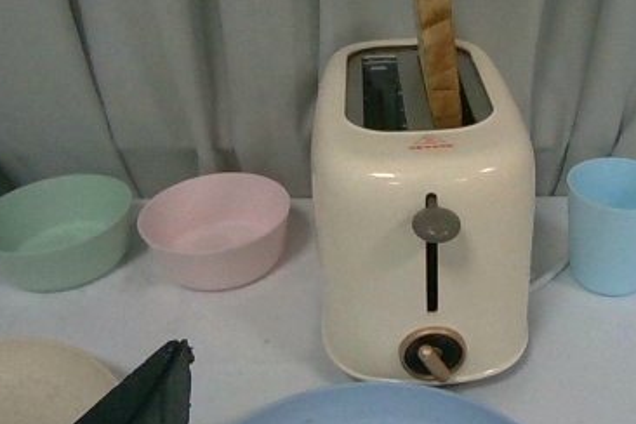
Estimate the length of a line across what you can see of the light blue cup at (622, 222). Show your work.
Actual span ≈ 10.0 cm
Edge pixels: (622, 159), (622, 294)
Span in pixels = 294 - 159 = 135 px
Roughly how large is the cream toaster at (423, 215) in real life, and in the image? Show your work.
Actual span ≈ 18.7 cm
Edge pixels: (423, 84), (423, 381)
Span in pixels = 381 - 84 = 297 px
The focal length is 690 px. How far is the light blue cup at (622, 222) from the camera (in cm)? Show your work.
Depth = focal length · actual span / span in pixels = 690 · 10.0 / 135 = 51.1 cm
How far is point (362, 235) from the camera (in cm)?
37.1
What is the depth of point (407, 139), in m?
0.381
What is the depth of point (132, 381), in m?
0.087
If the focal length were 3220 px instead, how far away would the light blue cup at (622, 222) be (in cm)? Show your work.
Depth = focal length · actual span / span in pixels = 3220 · 10.0 / 135 = 238.5 cm
